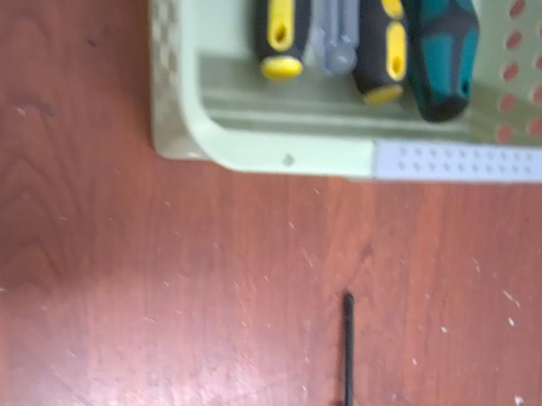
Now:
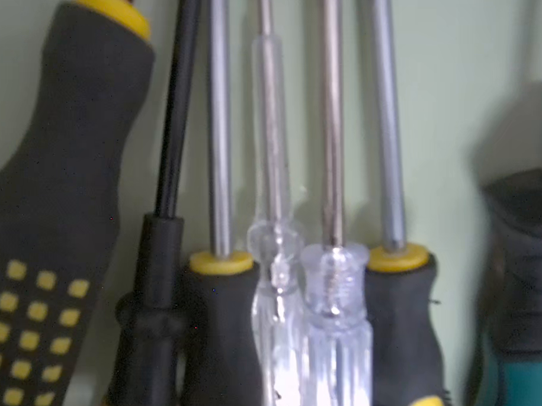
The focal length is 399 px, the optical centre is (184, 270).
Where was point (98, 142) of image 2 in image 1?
out of view
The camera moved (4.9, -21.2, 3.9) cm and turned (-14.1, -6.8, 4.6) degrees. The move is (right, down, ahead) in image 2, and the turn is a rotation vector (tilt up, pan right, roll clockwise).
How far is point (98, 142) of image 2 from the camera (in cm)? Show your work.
Same point in image 1: out of view, so can't triangulate
Estimated depth ~ 7.4 cm
